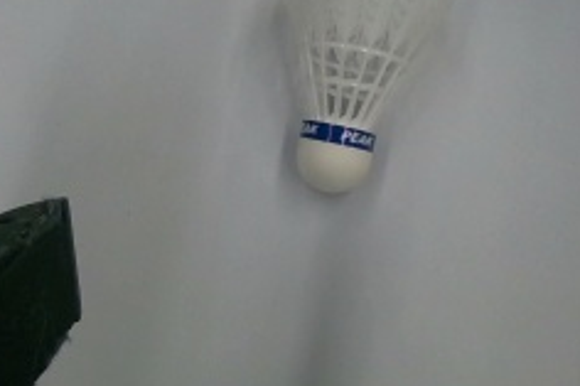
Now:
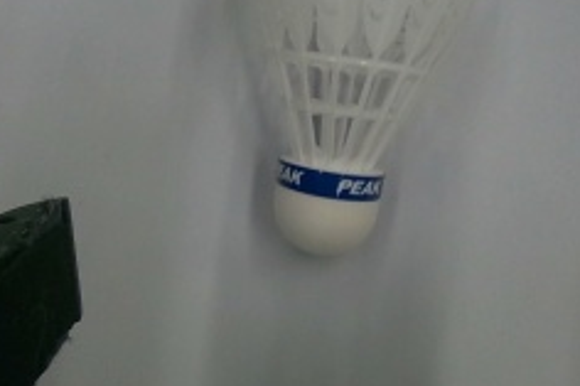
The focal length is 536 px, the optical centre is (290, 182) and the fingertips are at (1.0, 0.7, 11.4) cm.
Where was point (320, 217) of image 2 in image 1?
[328, 159]
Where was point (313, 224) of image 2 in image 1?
[322, 164]
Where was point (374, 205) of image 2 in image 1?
[369, 154]
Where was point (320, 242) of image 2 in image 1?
[327, 177]
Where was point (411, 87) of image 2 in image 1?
[395, 70]
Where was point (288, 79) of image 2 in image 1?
[312, 61]
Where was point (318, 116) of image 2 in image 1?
[330, 85]
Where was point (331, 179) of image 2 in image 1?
[338, 130]
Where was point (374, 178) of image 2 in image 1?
[368, 134]
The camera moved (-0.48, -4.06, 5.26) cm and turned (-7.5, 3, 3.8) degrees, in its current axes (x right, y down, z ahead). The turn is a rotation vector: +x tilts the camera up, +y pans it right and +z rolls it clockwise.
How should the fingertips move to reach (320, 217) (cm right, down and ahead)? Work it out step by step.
Same point in image 1: (328, 159)
Lens distortion: small
With the camera's turn undone = (328, 159) rotated by (7.5, -3, -3.8) degrees = (296, 86)
Parallax in y = 86 − 217 = -131 px
Pixels from centre = 86 − 182 = -96 px
Depth = (focal length × move down − pixels from centre × move ahead) ÷ parallax = (536 × (-4.06) − (-96) × 5.26) ÷ (-131) = (-2176.16 − (-504.96)) ÷ (-131) = -1671.2 ÷ (-131) = 12.8 cm
Right of the camera = (x − centre x) × depth ÷ focal length = (320 − 290) × 12.8 ÷ 536 = 0.7 cm
Down from the camera = (y − centre y) × depth ÷ focal length = (217 − 182) × 12.8 ÷ 536 = 0.8 cm
Offset = (right, down, depth) − fingertips = (0.7, 0.8, 12.8) − (1.0, 0.7, 11.4) = (-0.3, 0.1, 1.4) cm
Between the fingers? maybe
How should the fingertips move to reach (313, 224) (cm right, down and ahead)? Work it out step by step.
Same point in image 1: (322, 164)
Lens distortion: small
With the camera's turn undone = (322, 164) rotated by (7.5, -3, -3.8) degrees = (290, 92)
Parallax in y = 92 − 224 = -132 px
Pixels from centre = 92 − 182 = -90 px
Depth = (focal length × move down − pixels from centre × move ahead) ÷ parallax = (536 × (-4.06) − (-90) × 5.26) ÷ (-132) = (-2176.16 − (-473.4)) ÷ (-132) = -1702.76 ÷ (-132) = 12.9 cm
Right of the camera = (x − centre x) × depth ÷ focal length = (313 − 290) × 12.9 ÷ 536 = 0.6 cm
Down from the camera = (y − centre y) × depth ÷ focal length = (224 − 182) × 12.9 ÷ 536 = 1.0 cm
Offset = (right, down, depth) − fingertips = (0.6, 1.0, 12.9) − (1.0, 0.7, 11.4) = (-0.4, 0.3, 1.5) cm
Between the fingers? maybe
